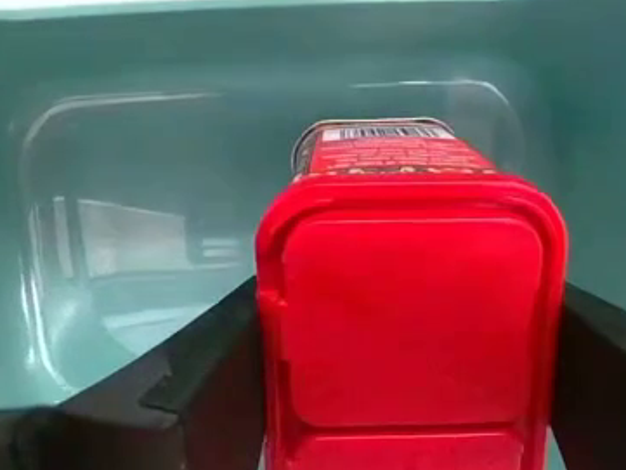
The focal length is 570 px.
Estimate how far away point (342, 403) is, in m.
0.087
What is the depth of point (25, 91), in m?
0.175
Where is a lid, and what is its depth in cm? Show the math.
Pixel: (293, 373)
Edge pixels: (266, 341), (554, 341)
Size in the image = 554 - 266 = 288 px
Actual size ≈ 4.3 cm
Distance = focal length * actual size / size in the image = 570 * 4.3 / 288 = 8.5 cm
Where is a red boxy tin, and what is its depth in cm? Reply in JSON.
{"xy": [410, 321], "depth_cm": 8.5}
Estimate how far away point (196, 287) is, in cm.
19.4
